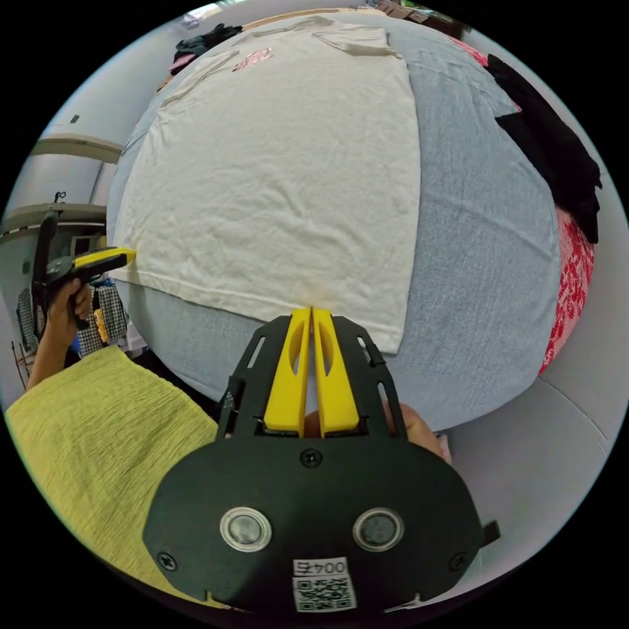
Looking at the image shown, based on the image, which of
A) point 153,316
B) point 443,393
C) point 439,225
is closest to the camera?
point 439,225

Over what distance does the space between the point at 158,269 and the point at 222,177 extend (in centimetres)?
20.8

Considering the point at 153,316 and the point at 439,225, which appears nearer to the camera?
the point at 439,225

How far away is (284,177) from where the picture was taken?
0.644 ft

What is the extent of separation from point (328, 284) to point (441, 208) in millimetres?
174

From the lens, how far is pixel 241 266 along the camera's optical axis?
0.23m

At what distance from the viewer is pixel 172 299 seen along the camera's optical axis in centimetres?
27.5

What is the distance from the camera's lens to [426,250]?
185 mm

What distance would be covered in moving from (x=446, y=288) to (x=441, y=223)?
0.266ft

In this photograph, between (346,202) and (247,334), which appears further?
(247,334)

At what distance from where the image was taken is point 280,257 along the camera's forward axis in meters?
0.22

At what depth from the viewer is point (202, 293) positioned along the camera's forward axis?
0.831 feet

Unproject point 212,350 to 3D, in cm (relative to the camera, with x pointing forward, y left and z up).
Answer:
(27.7, 17.3, -4.9)

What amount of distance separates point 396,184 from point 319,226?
11.0 centimetres

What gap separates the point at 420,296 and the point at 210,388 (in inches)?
14.80

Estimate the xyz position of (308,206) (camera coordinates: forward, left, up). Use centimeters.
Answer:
(20.0, 0.9, 13.9)

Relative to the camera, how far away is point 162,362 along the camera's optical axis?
0.33 meters

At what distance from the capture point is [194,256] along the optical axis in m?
0.24

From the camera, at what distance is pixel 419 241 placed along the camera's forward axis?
0.18 metres

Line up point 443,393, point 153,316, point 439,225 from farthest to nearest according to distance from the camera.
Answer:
point 153,316, point 443,393, point 439,225

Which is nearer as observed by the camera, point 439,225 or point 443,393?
point 439,225

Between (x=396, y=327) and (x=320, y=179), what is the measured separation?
205 mm

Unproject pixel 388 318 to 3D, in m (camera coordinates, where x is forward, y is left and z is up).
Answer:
(0.207, -0.086, 0.003)
